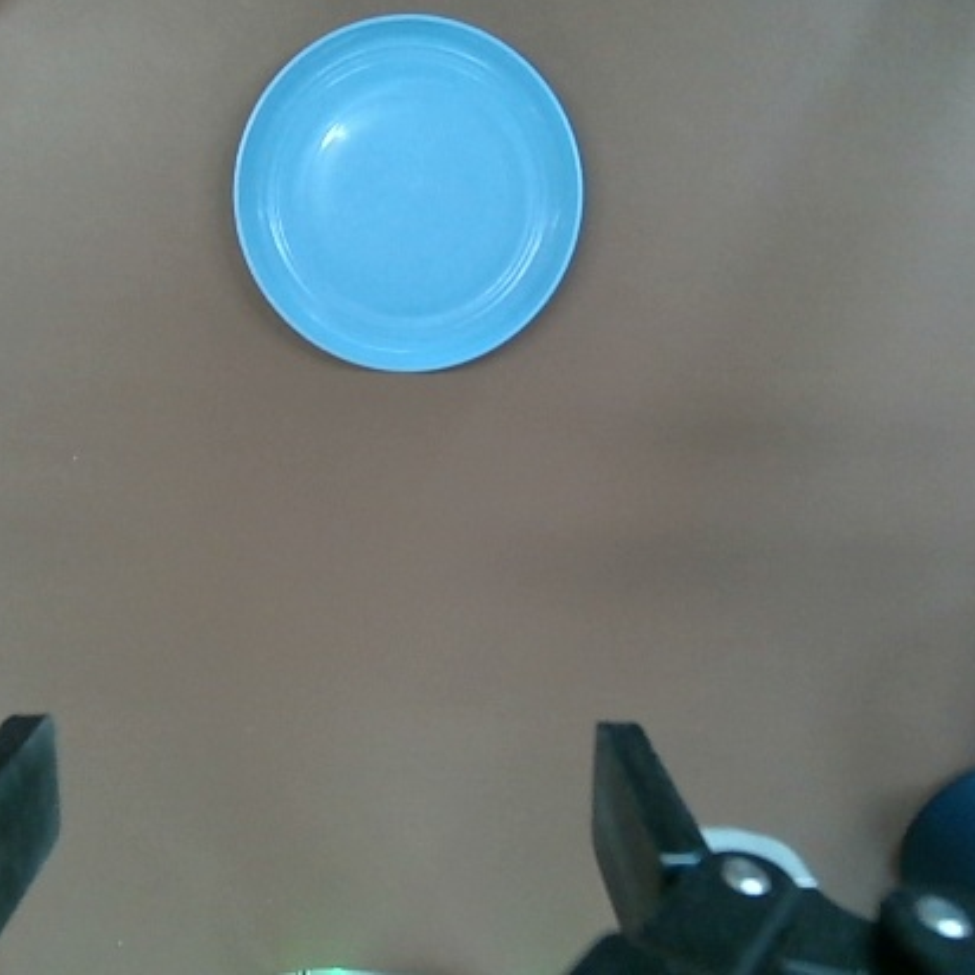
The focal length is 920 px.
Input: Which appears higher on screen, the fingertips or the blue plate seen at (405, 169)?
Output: the blue plate seen at (405, 169)
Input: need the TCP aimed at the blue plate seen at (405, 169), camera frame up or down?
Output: up
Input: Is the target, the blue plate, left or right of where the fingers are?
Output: right
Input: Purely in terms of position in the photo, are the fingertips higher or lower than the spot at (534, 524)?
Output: lower
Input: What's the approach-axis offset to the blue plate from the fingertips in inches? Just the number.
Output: 15.5
